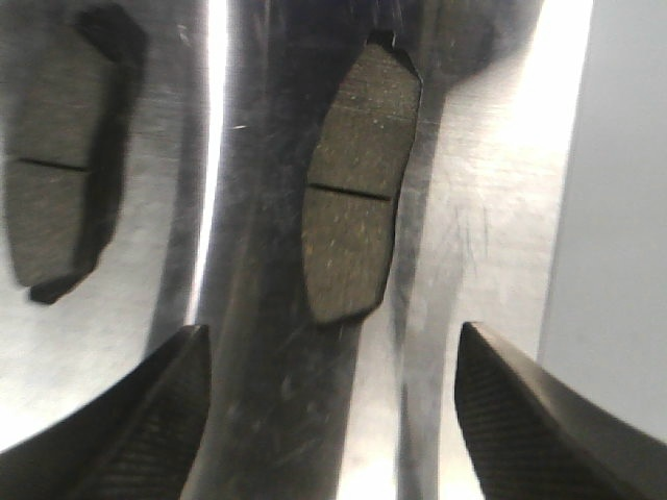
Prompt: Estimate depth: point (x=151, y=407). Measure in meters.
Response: Its depth is about 0.078 m.

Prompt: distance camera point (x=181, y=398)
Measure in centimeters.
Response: Close to 9.1 cm.

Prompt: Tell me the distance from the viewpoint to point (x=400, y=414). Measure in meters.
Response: Somewhere near 0.202 m.

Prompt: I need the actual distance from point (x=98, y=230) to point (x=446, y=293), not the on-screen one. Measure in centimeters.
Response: The distance is about 13.7 cm.

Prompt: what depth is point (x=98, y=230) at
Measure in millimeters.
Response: Its depth is about 201 mm.

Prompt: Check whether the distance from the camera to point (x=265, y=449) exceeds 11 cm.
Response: yes

